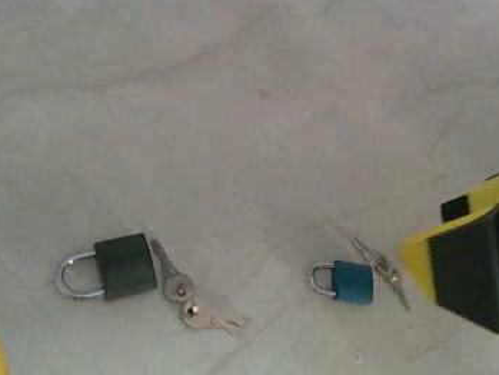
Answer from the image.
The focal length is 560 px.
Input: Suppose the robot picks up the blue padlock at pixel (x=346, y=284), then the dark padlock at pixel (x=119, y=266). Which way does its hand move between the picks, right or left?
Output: Left.
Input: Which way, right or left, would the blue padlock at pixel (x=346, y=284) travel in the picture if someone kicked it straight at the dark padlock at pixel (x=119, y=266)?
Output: Left.
